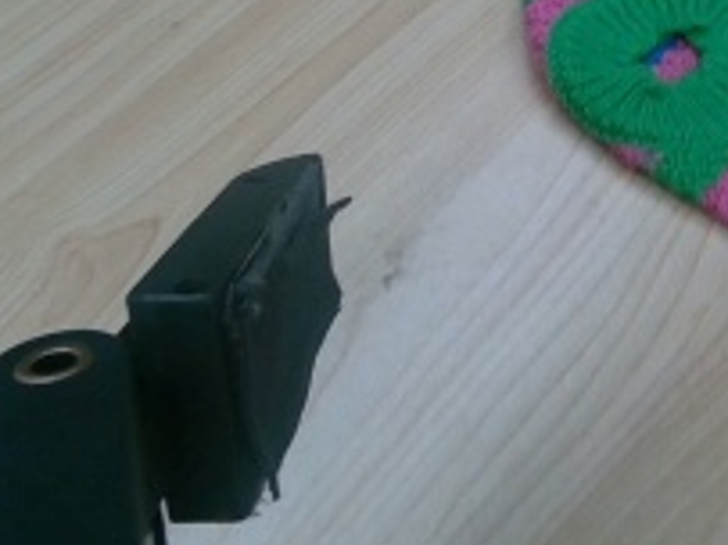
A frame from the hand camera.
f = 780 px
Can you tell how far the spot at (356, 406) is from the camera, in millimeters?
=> ~185 millimeters
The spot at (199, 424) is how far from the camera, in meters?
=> ~0.082 meters
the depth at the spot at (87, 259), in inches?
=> ~8.8 inches
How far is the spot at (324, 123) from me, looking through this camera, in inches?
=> ~8.8 inches
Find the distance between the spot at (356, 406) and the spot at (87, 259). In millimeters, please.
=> ~89 millimeters
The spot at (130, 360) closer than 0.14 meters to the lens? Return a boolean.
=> true
